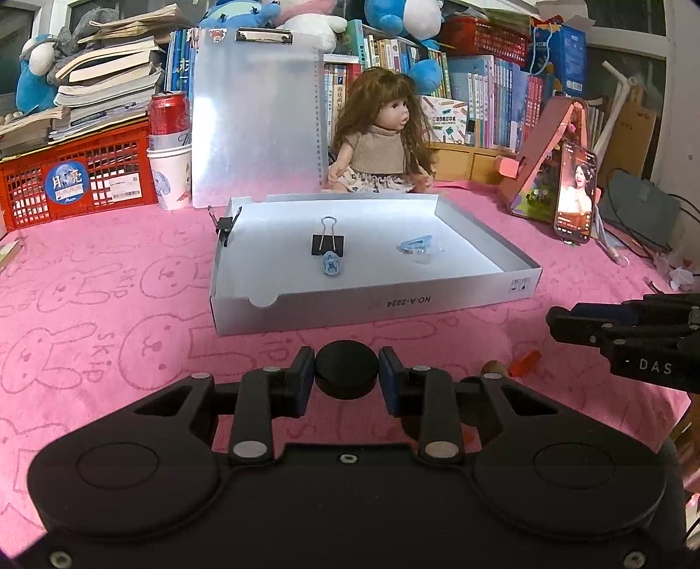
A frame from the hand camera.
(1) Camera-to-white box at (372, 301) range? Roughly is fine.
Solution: approx. 242 mm
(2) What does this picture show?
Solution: A black robot gripper faces a table with a pink cloth, where a shallow open box holds a few clips in front of a doll, books and plush toys.
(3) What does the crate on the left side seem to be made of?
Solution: It seems to be made of plastic.
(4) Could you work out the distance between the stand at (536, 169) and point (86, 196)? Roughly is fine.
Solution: approx. 792 mm
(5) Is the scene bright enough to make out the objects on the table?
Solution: Yes, the table is well lit and most objects on it are easy to make out.
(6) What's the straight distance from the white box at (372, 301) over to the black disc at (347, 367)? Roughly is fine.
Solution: approx. 114 mm
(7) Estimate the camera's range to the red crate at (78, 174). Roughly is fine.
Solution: approx. 404 mm
